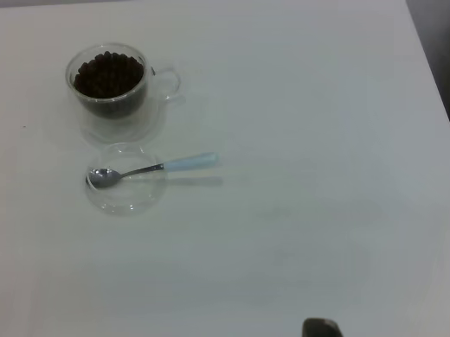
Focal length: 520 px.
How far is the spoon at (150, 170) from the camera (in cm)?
56.3
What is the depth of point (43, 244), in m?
0.534
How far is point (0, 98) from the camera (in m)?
0.643
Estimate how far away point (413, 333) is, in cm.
47.4
